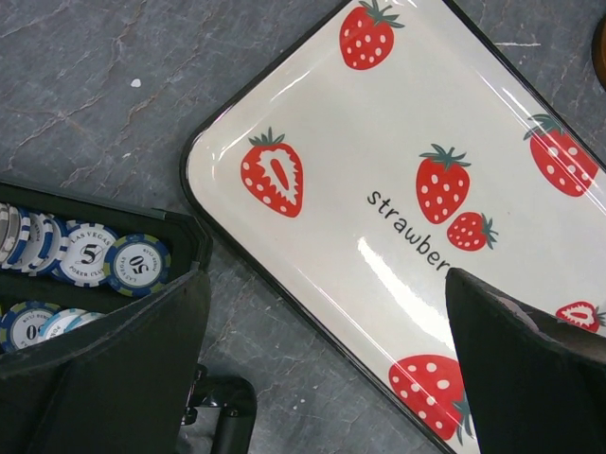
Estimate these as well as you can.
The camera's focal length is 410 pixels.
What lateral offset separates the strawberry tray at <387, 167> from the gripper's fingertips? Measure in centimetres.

4.8 right

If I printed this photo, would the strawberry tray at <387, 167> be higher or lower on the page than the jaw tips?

higher

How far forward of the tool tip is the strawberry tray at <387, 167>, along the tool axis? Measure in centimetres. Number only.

16.5

